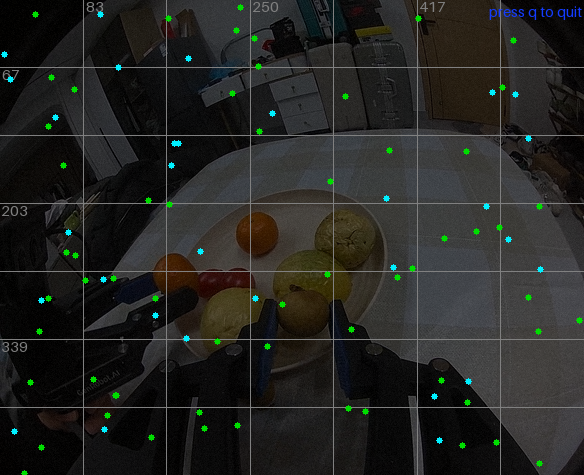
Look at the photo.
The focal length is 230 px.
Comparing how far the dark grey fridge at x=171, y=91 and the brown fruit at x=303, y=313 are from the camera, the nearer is the brown fruit.
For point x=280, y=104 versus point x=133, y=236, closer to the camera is point x=133, y=236.
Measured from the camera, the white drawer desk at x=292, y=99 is 145.2 cm away.
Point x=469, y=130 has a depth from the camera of 131.0 cm.
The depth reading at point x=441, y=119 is 155.8 cm.
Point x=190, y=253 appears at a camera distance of 22.9 cm.
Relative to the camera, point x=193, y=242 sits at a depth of 29.7 cm.
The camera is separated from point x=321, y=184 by 30.3 cm.
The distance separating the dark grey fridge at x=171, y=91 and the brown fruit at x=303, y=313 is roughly 237.6 cm.
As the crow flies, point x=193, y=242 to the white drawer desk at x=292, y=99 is 165.2 cm.
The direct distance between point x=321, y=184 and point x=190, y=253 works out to 19.4 cm.
